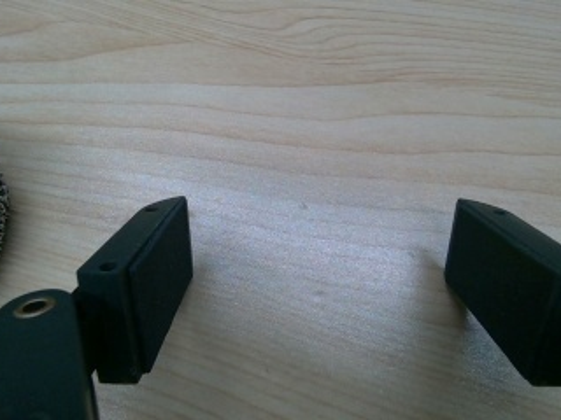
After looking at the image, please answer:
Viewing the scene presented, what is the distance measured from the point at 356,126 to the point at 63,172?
96mm

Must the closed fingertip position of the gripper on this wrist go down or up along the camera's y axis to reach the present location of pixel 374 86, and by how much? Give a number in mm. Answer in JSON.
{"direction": "up", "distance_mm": 51}

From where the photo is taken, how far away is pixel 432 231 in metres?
0.111

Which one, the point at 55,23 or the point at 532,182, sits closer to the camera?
the point at 532,182

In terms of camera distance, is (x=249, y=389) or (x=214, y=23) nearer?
(x=249, y=389)

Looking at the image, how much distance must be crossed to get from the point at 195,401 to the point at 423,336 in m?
0.059

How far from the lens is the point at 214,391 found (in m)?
0.091

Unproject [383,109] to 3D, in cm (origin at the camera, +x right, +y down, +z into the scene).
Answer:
(3.6, -3.5, 13.3)

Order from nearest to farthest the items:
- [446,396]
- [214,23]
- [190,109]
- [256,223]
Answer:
[446,396], [256,223], [190,109], [214,23]

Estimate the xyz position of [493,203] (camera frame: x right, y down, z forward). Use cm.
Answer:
(6.6, -0.2, 11.6)

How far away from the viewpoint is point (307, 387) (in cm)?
9.1

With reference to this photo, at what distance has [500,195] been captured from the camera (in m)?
0.117

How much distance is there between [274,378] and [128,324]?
0.143ft

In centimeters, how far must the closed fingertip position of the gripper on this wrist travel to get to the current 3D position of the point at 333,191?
1.4

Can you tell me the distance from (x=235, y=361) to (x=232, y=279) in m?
0.021

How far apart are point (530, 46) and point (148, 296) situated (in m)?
0.167

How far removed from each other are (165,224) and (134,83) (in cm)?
8.4

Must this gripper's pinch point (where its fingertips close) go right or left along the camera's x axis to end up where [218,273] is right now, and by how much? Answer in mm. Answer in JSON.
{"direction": "left", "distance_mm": 28}

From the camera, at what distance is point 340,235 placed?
0.361 feet

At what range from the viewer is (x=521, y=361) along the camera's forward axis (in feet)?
0.222

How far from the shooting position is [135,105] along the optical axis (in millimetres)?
134

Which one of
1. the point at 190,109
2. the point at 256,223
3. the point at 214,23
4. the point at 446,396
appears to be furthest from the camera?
the point at 214,23

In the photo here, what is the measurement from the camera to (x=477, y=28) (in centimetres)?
15.3

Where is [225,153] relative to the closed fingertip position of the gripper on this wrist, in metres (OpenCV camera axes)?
(-0.029, -0.025, 0.012)

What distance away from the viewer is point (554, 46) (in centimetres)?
14.8

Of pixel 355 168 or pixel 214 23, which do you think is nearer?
pixel 355 168

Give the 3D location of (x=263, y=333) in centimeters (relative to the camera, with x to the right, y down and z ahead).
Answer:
(-0.4, 3.2, 9.7)
